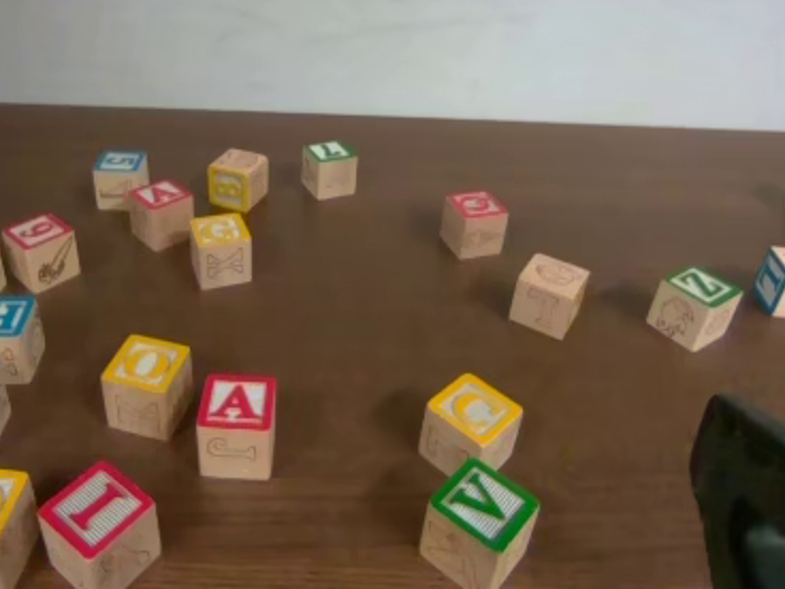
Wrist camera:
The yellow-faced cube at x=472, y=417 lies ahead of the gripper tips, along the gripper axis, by 148mm.
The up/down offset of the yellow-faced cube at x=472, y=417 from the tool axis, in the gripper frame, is 132mm down.
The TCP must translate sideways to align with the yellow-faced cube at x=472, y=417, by 68mm to the right.
